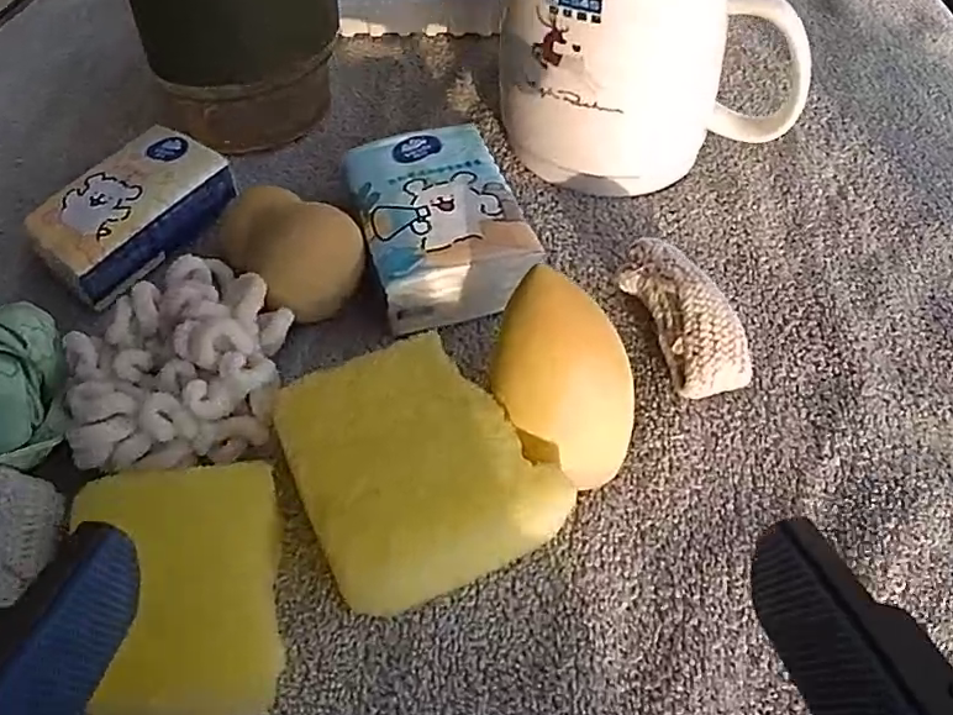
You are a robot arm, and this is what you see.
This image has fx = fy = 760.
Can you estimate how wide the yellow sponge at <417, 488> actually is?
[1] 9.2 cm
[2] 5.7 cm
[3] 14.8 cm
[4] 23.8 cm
[2]
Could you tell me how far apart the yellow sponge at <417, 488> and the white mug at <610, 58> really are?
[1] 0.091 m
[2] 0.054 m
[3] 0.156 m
[3]
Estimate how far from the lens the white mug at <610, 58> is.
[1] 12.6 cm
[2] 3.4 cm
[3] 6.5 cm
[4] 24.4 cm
[4]
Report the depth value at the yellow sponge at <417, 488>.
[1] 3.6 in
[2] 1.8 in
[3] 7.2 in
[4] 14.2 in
[3]
